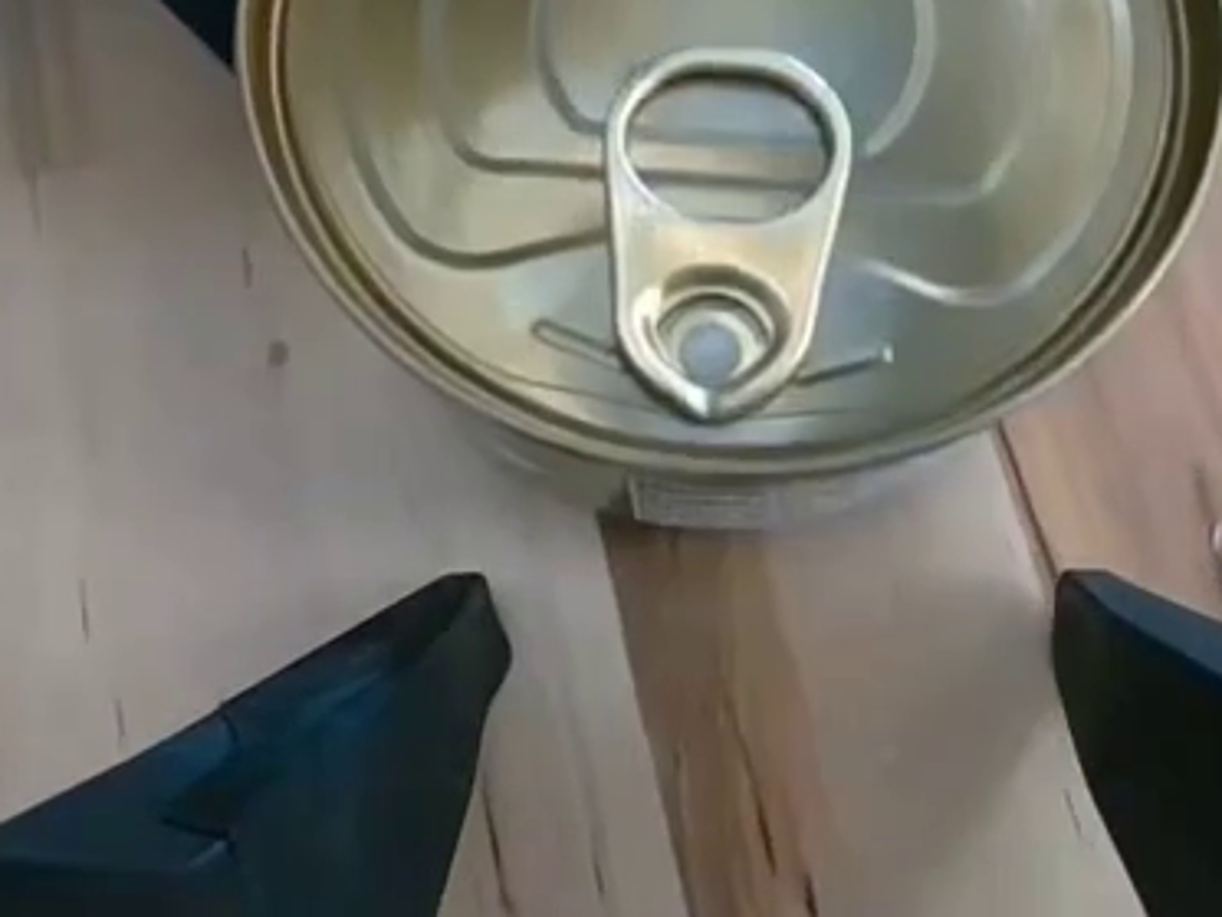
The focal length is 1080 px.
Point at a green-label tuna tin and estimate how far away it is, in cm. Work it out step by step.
Position in the image: (737, 116)
Edge pixels: (274, 184), (1200, 184)
Size in the image = 1200 - 274 = 926 px
Real size ≈ 7.1 cm
Distance from the camera = focal length · real size / size in the image = 1080 · 7.1 / 926 = 8.3 cm
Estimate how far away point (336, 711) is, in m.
0.07
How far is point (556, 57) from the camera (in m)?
0.09
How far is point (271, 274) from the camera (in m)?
0.11
